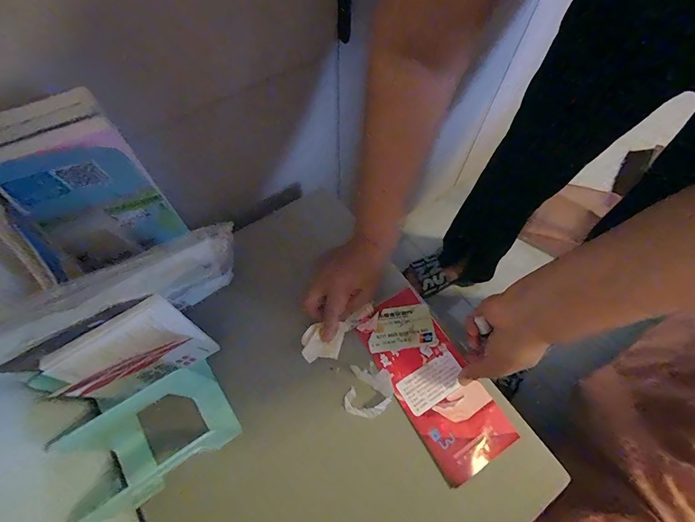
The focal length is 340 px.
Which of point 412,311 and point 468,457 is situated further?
point 412,311

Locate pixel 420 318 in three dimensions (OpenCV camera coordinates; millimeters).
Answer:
(93, 73, 439)

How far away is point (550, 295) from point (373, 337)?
0.659ft

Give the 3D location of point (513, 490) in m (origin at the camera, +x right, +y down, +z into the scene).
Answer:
(0.179, 0.247, 0.369)

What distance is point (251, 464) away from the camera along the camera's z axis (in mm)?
377

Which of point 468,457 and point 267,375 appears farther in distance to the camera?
point 267,375

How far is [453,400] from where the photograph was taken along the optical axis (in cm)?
39.5

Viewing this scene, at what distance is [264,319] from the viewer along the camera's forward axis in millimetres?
433

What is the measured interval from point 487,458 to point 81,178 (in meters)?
0.46

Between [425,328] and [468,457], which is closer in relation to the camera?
[468,457]

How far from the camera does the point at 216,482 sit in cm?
36.1

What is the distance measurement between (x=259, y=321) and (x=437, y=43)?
37.8 cm

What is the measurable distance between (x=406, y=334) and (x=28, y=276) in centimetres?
35.9

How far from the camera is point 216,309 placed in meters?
0.41

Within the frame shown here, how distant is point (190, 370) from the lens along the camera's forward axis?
389 millimetres

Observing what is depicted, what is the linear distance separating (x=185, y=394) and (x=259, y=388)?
0.08 meters

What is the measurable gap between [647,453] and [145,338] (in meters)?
0.54

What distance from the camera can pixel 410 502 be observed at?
1.207 ft

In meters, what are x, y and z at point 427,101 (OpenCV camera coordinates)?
(0.094, -0.187, 0.400)

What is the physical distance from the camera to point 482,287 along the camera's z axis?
39.45 inches

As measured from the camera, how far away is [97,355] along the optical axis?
0.29 meters
